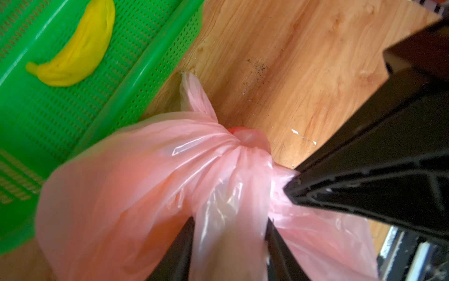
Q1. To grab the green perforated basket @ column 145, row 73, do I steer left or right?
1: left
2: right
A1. 1: left

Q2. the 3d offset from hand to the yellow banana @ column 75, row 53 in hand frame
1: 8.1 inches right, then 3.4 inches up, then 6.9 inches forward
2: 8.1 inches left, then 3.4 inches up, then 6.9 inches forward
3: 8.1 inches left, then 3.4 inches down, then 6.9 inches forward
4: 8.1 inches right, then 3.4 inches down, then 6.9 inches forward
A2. 2: 8.1 inches left, then 3.4 inches up, then 6.9 inches forward

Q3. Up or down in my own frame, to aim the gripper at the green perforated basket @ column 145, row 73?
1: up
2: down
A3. 1: up

